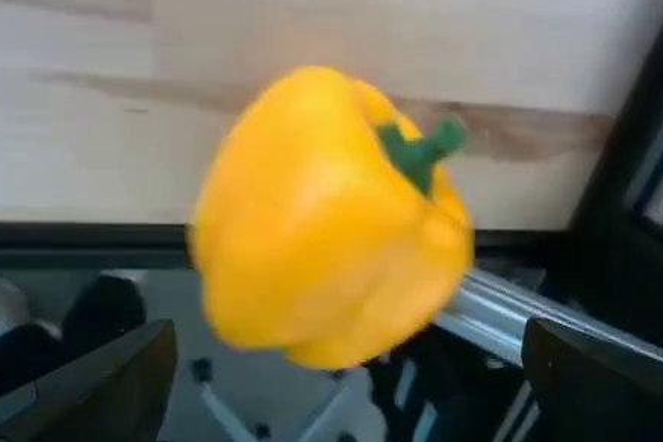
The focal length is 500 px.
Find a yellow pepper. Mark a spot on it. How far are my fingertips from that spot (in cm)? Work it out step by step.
Where the fingertips would meet: pixel (364, 350), depth ~ 10.9 cm
Yellow pepper: pixel (333, 220), depth ~ 13.1 cm
Forward = object depth - fingertip depth = 13.1 - 10.9 = 2.2 cm
Right of the fingertips ~ -0.6 cm
Down from the fingertips ~ -3.1 cm
Straight-line distance = sqrt(forward**2 + right**2 + down**2) = sqrt(2.2**2 + (-0.6)**2 + (-3.1)**2) = 3.8 cm
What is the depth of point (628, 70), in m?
0.20
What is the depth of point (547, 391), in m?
0.10
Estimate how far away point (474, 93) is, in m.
0.19
